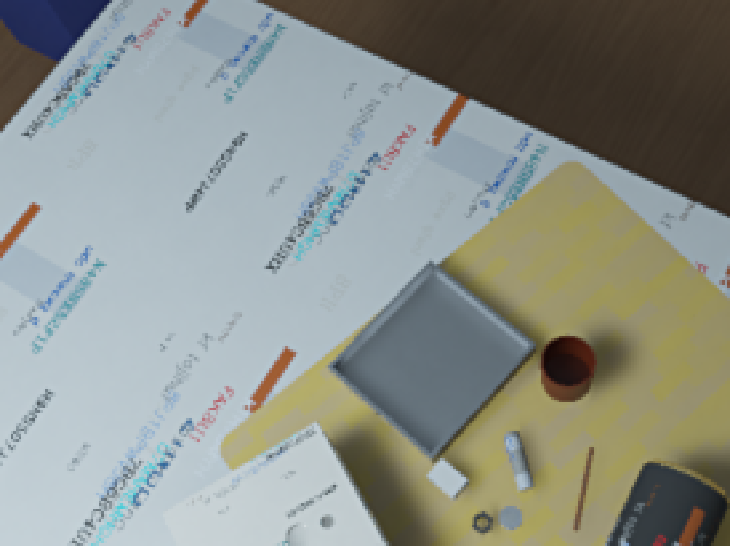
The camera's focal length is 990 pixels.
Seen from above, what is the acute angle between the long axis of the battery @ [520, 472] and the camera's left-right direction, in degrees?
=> about 77 degrees
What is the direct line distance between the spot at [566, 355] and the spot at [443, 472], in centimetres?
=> about 15.5 centimetres
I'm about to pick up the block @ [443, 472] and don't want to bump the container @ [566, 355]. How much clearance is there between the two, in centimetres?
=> about 10.6 centimetres
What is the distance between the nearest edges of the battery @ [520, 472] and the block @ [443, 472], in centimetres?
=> about 4.0 centimetres
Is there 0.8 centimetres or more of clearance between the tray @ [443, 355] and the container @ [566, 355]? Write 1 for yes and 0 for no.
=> 1
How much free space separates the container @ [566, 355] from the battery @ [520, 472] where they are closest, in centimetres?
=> about 4.4 centimetres
